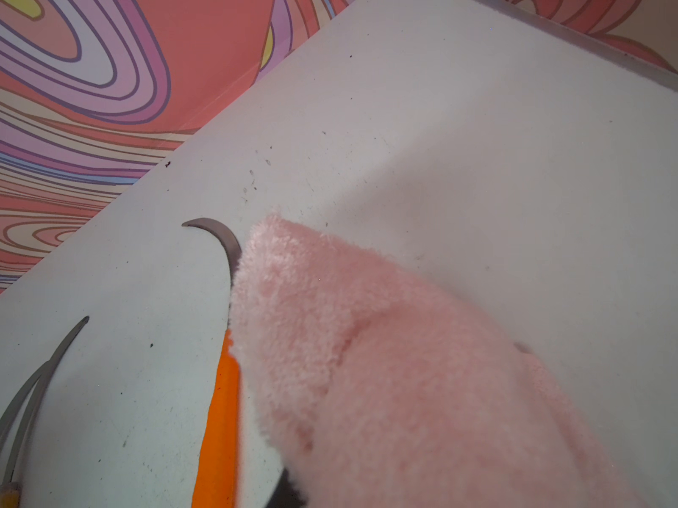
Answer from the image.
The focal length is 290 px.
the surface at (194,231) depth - 34.9 cm
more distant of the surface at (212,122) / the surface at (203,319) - The surface at (212,122)
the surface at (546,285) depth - 17.8 cm
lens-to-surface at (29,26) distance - 32.9 cm
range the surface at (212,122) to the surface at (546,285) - 46.0 cm
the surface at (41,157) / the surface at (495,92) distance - 59.1 cm
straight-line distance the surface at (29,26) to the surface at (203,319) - 37.4 cm
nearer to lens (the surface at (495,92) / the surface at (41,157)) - The surface at (495,92)
